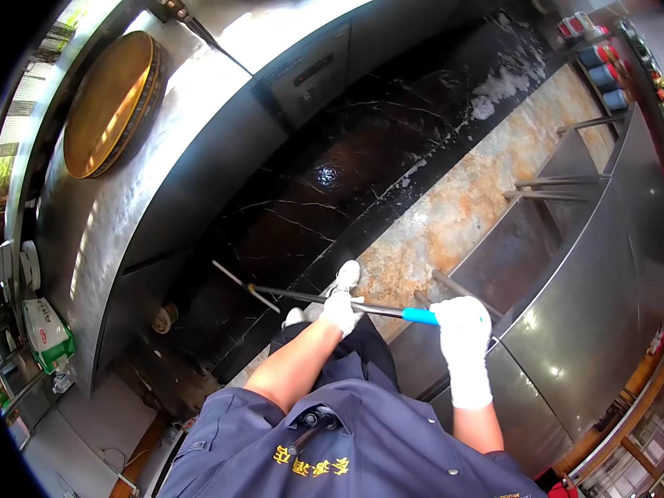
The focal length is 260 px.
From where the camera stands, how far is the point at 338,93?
3.402 feet

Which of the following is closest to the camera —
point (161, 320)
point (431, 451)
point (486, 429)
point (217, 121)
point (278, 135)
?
point (431, 451)

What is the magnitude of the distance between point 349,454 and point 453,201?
1.37m

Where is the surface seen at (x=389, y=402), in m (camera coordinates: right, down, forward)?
(0.080, 0.226, 0.323)

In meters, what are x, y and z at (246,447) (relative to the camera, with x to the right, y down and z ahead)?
(-0.089, 0.186, 0.180)

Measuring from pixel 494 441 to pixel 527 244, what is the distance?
4.229ft

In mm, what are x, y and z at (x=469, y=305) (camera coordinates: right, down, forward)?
(216, 89, 358)

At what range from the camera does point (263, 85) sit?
1.868ft

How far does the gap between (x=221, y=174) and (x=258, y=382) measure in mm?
710

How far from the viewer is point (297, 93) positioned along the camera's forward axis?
2.465ft

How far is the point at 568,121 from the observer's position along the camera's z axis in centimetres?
117.9

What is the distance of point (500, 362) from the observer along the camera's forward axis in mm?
632

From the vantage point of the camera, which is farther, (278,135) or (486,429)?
(278,135)

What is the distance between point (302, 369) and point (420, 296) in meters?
1.15

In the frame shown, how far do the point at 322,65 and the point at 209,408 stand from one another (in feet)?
3.00

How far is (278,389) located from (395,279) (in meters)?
1.15

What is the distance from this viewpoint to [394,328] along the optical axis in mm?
1363

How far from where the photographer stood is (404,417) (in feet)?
0.97

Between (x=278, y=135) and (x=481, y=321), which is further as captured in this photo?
(x=278, y=135)

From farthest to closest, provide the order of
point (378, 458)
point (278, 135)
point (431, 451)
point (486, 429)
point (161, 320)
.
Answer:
point (161, 320) → point (278, 135) → point (486, 429) → point (431, 451) → point (378, 458)

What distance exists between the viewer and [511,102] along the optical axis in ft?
3.85

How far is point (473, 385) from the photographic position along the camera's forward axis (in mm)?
336

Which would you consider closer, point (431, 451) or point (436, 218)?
point (431, 451)
